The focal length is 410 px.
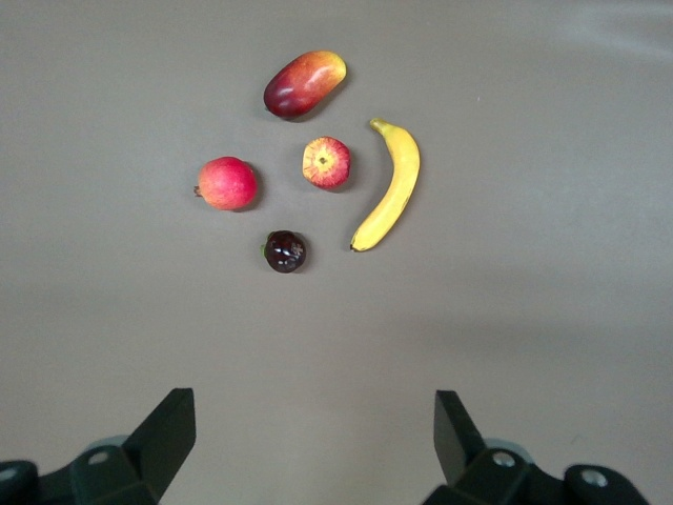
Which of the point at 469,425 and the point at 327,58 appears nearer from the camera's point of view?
the point at 469,425

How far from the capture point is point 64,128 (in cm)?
62.8

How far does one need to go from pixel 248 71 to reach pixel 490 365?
569 mm

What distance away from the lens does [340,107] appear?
0.59m

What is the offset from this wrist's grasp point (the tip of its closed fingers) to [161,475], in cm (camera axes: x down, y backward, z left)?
(0.5, 3.9, 4.5)

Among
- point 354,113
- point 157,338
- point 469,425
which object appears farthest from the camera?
point 157,338

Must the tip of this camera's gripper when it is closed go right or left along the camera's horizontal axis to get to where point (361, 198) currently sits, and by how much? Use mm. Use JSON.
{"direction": "right", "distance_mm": 42}

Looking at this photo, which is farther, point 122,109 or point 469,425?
point 122,109

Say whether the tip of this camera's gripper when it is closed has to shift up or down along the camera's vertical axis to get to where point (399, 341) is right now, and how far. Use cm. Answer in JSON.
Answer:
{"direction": "down", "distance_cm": 6.6}

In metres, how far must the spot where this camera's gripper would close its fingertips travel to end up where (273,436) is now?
0.54

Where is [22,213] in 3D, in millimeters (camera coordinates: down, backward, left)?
(-70, -645, 507)

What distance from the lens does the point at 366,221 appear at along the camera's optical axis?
1.893ft

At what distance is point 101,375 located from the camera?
0.66 m

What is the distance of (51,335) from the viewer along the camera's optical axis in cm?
66.1

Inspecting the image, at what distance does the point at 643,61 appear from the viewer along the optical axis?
55.8 centimetres

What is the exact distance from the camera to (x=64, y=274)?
650 millimetres

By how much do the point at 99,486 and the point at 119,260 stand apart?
62.5 cm

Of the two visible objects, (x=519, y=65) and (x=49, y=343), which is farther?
(x=49, y=343)

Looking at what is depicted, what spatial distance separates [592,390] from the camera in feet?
1.98

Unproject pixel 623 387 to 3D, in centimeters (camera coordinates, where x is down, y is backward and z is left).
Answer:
(19.4, -59.9, -42.0)

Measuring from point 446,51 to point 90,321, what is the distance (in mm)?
686

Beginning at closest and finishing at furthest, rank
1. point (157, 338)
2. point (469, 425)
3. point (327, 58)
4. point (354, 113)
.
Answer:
1. point (469, 425)
2. point (327, 58)
3. point (354, 113)
4. point (157, 338)

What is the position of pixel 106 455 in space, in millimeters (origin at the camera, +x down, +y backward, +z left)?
(51, -105, 60)

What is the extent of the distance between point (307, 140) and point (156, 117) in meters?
0.23

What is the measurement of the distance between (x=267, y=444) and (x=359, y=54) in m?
0.61

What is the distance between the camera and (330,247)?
24.20 inches

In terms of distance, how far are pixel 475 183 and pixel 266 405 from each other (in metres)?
0.47
